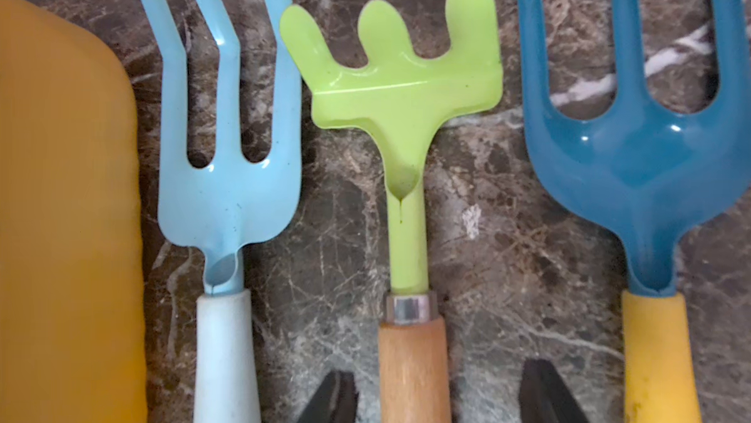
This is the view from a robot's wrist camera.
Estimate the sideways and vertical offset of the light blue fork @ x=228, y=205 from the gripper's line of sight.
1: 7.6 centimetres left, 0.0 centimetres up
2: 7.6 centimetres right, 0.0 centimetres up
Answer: 1: 7.6 centimetres left, 0.0 centimetres up
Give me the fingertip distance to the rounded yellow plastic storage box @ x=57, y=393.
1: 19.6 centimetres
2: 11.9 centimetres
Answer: 2: 11.9 centimetres
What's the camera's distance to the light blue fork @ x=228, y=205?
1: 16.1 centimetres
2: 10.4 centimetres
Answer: 1: 16.1 centimetres
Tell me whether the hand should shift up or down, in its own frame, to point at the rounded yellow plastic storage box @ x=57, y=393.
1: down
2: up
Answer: 1: down
